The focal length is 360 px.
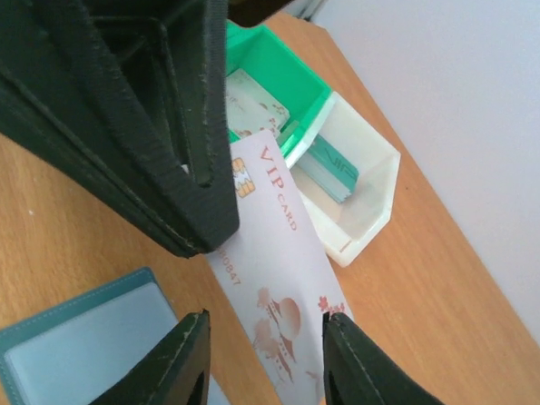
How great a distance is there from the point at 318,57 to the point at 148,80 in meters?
0.651

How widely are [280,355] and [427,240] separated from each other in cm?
50.8

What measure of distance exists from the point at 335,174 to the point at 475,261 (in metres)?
0.341

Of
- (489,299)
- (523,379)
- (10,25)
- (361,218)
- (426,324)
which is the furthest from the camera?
(489,299)

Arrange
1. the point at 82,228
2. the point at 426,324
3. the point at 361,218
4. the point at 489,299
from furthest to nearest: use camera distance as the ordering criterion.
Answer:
1. the point at 489,299
2. the point at 426,324
3. the point at 361,218
4. the point at 82,228

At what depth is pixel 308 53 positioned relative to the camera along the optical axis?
0.670 metres

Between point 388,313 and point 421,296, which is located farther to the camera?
point 421,296

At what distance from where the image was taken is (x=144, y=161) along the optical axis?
0.069 m

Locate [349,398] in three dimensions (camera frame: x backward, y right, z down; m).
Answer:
(-0.069, 0.015, 0.038)

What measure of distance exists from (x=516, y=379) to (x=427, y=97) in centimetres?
47.0

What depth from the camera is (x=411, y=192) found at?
0.606 meters

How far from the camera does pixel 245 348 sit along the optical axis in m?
0.282

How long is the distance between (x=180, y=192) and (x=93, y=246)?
0.213m

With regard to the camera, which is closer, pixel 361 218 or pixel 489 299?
pixel 361 218

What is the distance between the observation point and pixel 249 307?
9.8 cm

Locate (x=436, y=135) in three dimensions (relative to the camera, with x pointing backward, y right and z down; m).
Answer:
(-0.655, 0.305, -0.122)

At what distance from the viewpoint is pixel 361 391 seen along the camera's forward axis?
0.060 meters

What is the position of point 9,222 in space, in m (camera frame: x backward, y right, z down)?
(-0.233, -0.174, 0.013)

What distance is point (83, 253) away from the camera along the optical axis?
249mm

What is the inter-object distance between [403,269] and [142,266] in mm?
339

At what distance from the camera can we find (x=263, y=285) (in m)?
0.104

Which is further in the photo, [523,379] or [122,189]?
[523,379]

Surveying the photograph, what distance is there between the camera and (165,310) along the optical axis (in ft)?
0.820
